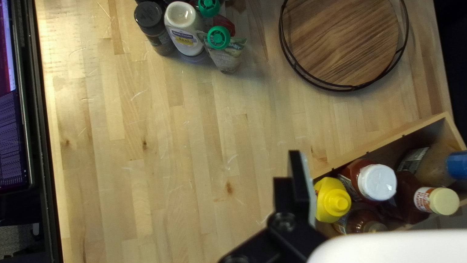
(1) What distance is there between the green cap @ (219,34) and the round wooden tray @ (339,32), in m? Use a full sentence.
Solution: distance from the green cap @ (219,34) to the round wooden tray @ (339,32) is roughly 0.261 m
(2) Please work out how wide the green cap @ (219,34) is. Report lengths in m. Use a full sentence.
Solution: The width across the green cap @ (219,34) works out to 0.034 m.
(3) Tell me which of the printed label @ (422,193) and the round wooden tray sits nearer to the lens. Use a full sentence.
Solution: Weighing the printed label @ (422,193) against the round wooden tray for camera distance, the nearer is the printed label.
